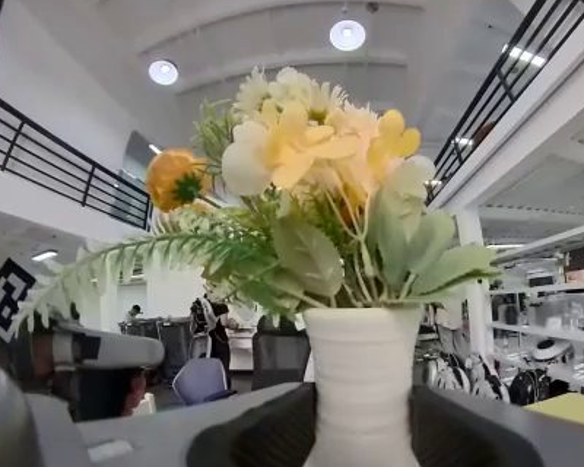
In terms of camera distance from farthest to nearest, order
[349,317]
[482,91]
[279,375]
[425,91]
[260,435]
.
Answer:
1. [425,91]
2. [482,91]
3. [279,375]
4. [349,317]
5. [260,435]

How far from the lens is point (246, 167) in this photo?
11.3 centimetres

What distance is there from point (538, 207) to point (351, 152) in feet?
16.14

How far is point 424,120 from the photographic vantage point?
3874mm

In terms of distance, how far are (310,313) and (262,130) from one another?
94mm

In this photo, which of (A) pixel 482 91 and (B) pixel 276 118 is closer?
(B) pixel 276 118

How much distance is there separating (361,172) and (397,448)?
141 millimetres

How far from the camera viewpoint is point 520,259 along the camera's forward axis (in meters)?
1.56

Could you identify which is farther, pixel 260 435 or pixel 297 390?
pixel 297 390

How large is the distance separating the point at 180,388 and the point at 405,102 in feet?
19.08

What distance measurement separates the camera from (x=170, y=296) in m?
3.79

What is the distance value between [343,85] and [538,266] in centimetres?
481.4

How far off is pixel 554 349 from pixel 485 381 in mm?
839

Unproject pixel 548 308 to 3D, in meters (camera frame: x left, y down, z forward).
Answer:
(-2.361, 0.595, 1.088)

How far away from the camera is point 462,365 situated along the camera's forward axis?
171.2 centimetres

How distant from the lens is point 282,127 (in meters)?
0.11

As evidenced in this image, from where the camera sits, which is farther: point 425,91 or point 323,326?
point 425,91

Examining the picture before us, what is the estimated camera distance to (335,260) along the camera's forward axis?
0.10 meters

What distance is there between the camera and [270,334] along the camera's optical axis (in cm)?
154.5

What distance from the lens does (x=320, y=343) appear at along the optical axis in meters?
0.09

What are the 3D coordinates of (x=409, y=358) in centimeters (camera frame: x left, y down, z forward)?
(-5.3, 5.8, 8.2)

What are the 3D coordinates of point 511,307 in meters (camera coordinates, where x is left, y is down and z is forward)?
(-2.431, 0.737, 1.581)

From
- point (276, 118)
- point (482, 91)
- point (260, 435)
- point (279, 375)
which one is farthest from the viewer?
point (482, 91)
